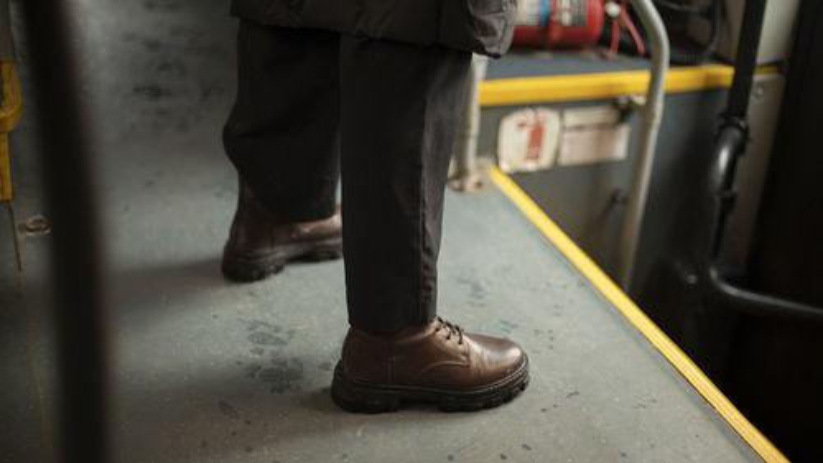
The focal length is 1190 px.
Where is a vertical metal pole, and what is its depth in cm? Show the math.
Location: (469, 132)
Endpoints: (464, 191), (478, 55)
Apparent size = √((478 - 464)² + (191 - 55)²) = 137 px
Actual size ≈ 28.9 cm
Distance from the camera = focal length · actual size / apparent size = 1190 · 28.9 / 137 = 251.0 cm
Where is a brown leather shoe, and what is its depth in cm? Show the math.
Location: (428, 369)
Endpoints: (334, 373), (527, 366)
Apparent size = √((527 - 334)² + (373 - 366)²) = 193 px
Actual size ≈ 28.7 cm
Distance from the camera = focal length · actual size / apparent size = 1190 · 28.7 / 193 = 177.0 cm
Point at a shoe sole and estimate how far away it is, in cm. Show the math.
Location: (410, 394)
Endpoints: (331, 396), (527, 386)
Apparent size = √((527 - 331)² + (396 - 386)²) = 196 px
Actual size ≈ 29.4 cm
Distance from the camera = focal length · actual size / apparent size = 1190 · 29.4 / 196 = 178.5 cm
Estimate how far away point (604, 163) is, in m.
2.78
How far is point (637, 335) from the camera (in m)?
2.01
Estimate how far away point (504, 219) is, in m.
2.39
